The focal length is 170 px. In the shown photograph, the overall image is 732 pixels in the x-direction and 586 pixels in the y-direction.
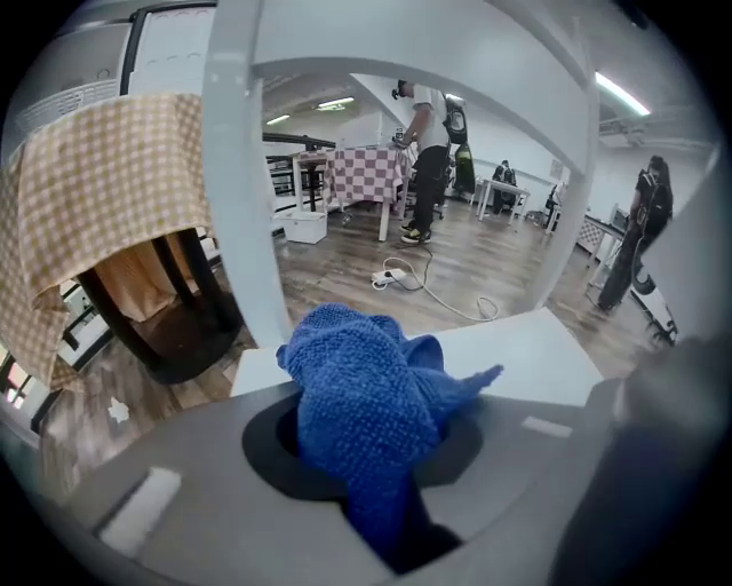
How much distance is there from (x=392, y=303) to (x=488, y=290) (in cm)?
69.7

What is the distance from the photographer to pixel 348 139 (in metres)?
1.225

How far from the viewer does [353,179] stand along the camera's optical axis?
1262 millimetres

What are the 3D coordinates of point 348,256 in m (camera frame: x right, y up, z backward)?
(-0.097, 0.242, -1.237)

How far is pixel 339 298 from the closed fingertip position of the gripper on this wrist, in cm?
76.8

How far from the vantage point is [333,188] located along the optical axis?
1365 mm

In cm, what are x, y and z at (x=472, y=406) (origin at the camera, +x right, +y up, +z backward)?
(5.2, -5.4, -6.3)

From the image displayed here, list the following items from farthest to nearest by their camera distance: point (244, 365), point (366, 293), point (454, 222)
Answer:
point (454, 222) > point (366, 293) > point (244, 365)

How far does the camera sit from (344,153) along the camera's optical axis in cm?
116.3

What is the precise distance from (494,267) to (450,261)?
0.438m

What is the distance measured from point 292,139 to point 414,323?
215.8cm

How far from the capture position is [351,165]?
120.4 cm

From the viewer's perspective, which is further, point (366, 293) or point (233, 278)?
point (366, 293)

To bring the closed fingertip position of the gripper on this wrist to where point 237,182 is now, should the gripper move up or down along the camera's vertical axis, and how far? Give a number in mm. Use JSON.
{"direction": "up", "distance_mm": 111}

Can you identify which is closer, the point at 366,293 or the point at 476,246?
the point at 366,293

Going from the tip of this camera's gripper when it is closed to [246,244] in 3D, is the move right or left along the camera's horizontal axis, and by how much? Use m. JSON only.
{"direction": "left", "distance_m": 0.077}

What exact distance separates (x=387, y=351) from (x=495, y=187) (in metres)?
3.917

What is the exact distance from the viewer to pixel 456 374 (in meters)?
0.128

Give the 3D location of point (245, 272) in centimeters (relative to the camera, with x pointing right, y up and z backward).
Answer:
(-7.4, 1.1, -9.8)

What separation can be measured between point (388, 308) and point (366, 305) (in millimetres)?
107

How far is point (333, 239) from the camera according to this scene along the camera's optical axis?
1499mm

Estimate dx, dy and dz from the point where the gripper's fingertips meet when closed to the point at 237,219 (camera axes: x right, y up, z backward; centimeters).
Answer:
(-7.8, 9.4, 2.9)

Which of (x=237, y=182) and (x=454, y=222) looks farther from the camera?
(x=454, y=222)

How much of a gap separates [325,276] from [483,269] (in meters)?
1.202

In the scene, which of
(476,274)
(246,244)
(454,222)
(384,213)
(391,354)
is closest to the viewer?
(391,354)

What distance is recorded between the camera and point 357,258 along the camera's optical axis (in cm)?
123.4

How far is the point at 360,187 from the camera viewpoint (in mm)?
1282
